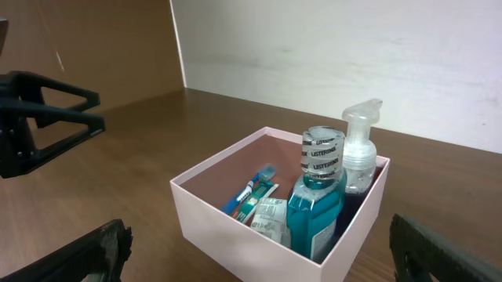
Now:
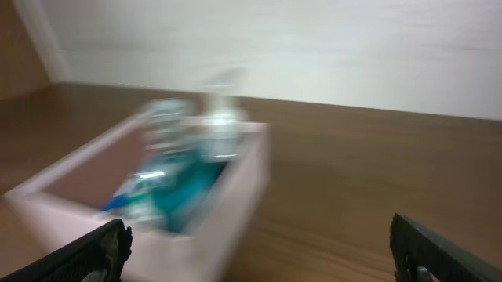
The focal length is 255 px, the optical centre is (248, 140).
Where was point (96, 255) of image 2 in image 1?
on the gripper
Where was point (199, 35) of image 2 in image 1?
[316, 57]
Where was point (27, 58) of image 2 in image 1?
[165, 67]
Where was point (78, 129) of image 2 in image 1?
[198, 132]
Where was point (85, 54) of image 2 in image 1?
[208, 67]
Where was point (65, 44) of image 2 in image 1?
[194, 57]
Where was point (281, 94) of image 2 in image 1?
[398, 125]
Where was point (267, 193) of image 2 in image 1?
[384, 233]
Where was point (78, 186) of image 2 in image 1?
[208, 186]
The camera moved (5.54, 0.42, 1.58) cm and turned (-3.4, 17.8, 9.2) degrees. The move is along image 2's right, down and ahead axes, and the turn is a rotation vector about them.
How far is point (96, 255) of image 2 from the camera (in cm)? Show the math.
Same point in image 1: it moves with the camera, so can't triangulate
Depth by eye ≈ 7.7 cm
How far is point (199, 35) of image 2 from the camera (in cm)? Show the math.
Same point in image 1: (316, 57)
Lens distortion: small
With the camera's turn undone = (316, 57) rotated by (3.4, -17.8, -9.2) degrees = (221, 39)
Shift in x = 221 - 199 = 22 px
Pixels from centre = 221 - 248 = -27 px
Depth = (focal length * move right - pixels from centre * move ahead) / shift = (255 * 5.54 - (-27) * 1.58) / 22 = (1412.7 - (-42.66)) / 22 = 1455.36 / 22 = 66.2 cm
